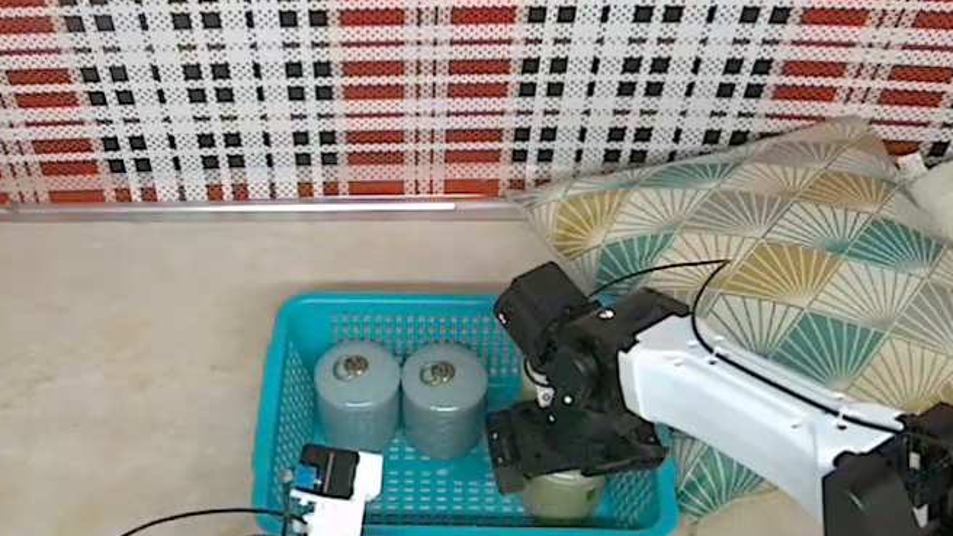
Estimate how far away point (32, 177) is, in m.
1.265
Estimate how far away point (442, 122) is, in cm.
122.3
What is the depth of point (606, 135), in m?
1.241
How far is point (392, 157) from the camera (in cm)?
125.1
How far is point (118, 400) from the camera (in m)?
1.086
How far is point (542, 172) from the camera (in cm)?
127.6
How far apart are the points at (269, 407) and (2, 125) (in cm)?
51.1
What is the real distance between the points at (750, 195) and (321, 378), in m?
0.444
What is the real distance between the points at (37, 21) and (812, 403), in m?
0.855
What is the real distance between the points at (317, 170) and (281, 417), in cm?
40.9
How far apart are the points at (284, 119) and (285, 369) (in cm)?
35.2
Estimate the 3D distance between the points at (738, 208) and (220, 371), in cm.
54.4
